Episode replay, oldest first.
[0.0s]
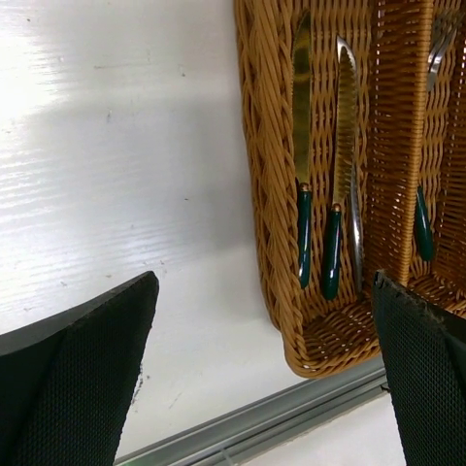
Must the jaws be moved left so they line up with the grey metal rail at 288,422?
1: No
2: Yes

1

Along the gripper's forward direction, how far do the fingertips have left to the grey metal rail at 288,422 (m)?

0.019 m

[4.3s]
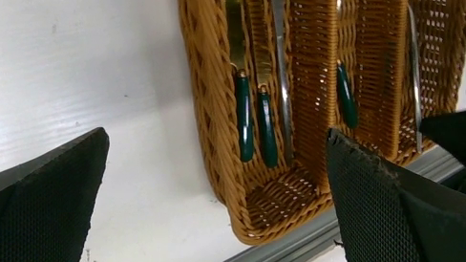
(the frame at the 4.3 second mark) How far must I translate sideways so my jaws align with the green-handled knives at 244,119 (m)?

Right by 0.018 m

